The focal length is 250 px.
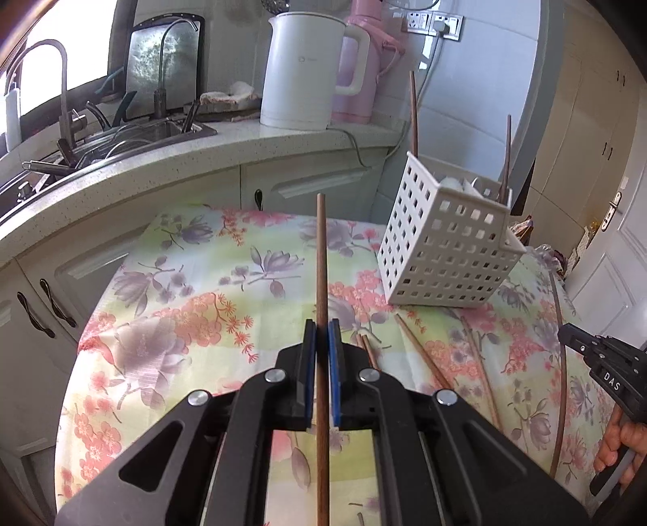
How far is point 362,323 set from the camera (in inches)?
9.74

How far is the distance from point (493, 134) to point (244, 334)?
2.061 ft

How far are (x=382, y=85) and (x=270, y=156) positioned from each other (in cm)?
45.5

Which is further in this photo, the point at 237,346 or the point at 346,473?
the point at 237,346

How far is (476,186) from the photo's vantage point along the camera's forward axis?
0.233 metres

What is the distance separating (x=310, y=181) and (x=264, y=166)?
0.141 metres

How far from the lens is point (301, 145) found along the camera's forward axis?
42.0 cm

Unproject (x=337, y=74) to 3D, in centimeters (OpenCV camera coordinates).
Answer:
(3.2, -39.0, 39.7)

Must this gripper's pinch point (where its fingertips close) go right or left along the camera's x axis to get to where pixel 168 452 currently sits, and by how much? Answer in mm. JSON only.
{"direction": "left", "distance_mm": 40}

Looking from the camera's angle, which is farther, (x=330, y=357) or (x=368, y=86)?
(x=368, y=86)

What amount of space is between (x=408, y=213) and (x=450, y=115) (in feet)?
1.545

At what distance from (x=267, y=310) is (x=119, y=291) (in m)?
0.181

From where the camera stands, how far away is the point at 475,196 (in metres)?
0.168

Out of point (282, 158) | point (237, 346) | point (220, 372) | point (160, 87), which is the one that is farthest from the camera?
point (160, 87)

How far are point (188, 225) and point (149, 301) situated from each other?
138mm

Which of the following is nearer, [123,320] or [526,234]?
[123,320]

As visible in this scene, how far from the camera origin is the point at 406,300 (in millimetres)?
261

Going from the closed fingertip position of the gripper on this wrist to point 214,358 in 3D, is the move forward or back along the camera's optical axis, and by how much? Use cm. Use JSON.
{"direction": "forward", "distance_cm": 6.4}

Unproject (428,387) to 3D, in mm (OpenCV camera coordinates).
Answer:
(100, 114, 200)

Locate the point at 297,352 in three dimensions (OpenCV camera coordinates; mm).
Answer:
(-10, 34, 95)

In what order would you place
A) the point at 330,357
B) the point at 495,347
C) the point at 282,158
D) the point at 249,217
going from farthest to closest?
the point at 282,158, the point at 249,217, the point at 495,347, the point at 330,357

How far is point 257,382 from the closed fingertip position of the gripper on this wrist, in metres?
0.060

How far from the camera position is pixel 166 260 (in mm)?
264

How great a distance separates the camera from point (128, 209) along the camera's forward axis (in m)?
0.286

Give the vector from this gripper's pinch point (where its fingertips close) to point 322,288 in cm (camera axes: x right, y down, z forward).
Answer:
(0.0, -2.2, 1.1)

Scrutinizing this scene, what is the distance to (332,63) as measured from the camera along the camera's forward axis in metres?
0.359

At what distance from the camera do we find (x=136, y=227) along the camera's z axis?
0.315 metres
